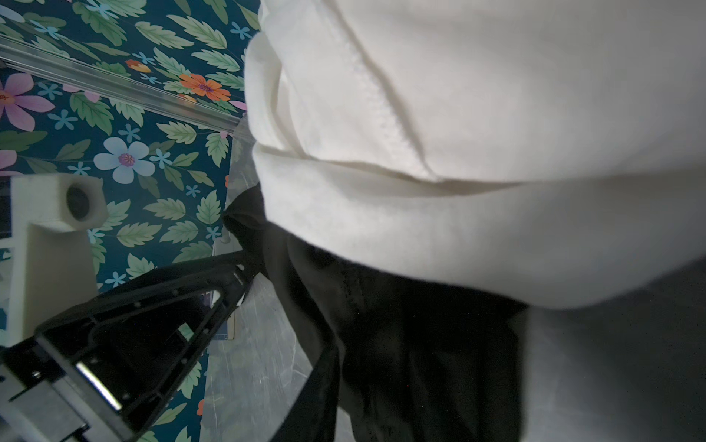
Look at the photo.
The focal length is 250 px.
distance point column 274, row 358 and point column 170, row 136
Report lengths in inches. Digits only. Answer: 21.6
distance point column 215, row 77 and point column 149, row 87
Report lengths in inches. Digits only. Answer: 6.8
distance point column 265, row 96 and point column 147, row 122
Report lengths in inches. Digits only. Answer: 25.2
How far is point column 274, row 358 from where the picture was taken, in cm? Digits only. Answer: 29.7
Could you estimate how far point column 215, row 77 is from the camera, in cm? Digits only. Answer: 47.3
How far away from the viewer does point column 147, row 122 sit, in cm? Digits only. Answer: 56.5
